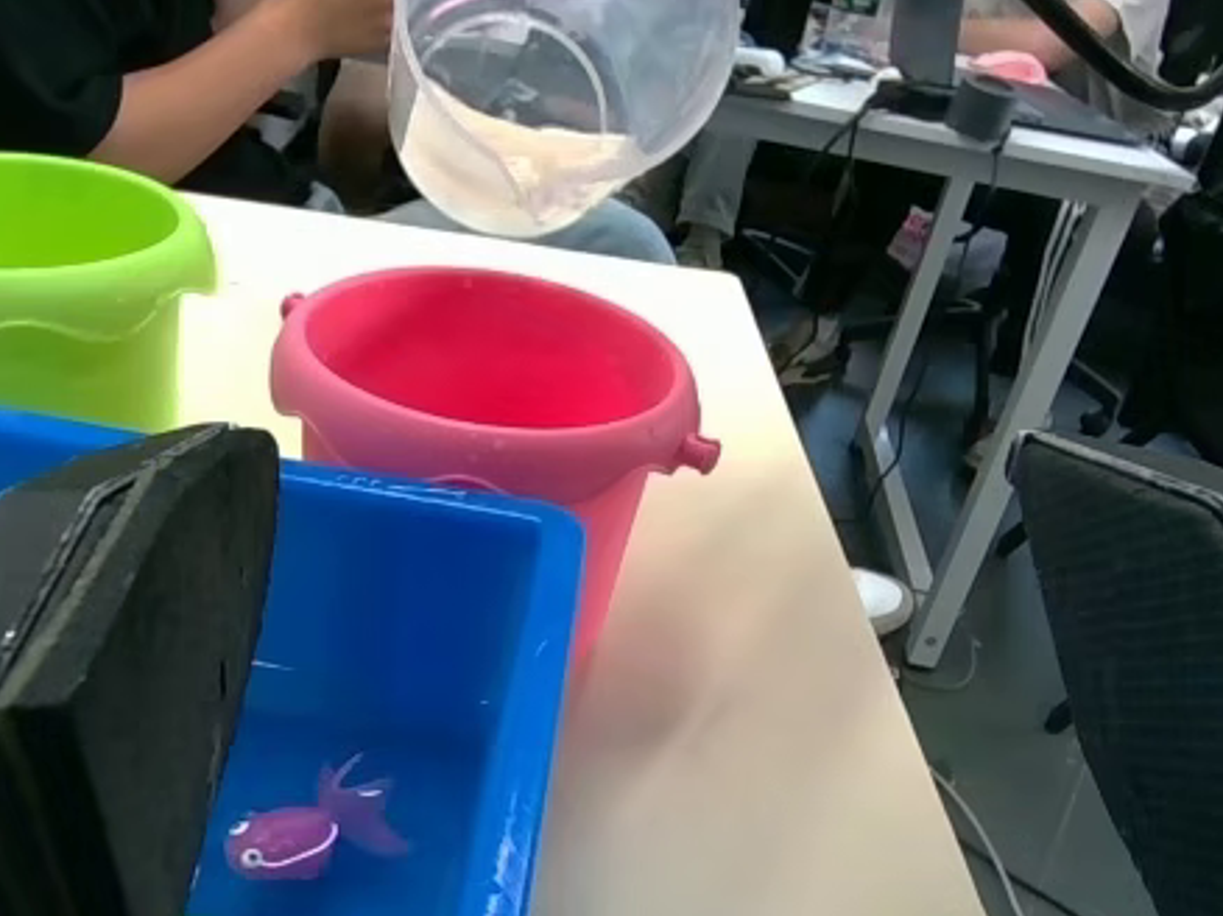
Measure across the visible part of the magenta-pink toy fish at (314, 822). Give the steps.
Real size ~ 3.5 cm
Edges: (223, 848), (382, 804)
Size in the image = sqrt((382 - 223)**2 + (848 - 804)**2) = 165 px
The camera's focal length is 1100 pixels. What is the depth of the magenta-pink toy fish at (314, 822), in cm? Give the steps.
Depth = focal length * real size / size in the image = 1100 * 3.5 / 165 = 23.3 cm
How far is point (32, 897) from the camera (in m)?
0.06
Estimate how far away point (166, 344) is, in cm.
32.9
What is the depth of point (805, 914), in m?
0.27
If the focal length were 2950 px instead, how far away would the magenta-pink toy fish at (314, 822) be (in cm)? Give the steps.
Depth = focal length * real size / size in the image = 2950 * 3.5 / 165 = 62.6 cm
